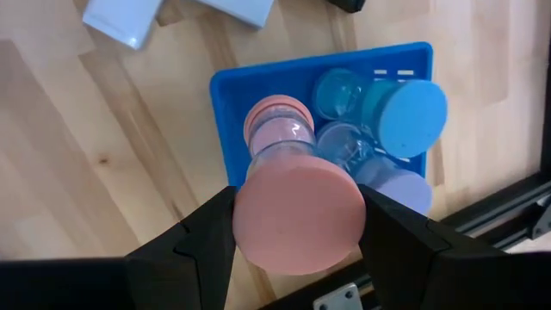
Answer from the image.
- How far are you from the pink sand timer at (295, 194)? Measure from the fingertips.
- Distance is 2.3 cm.
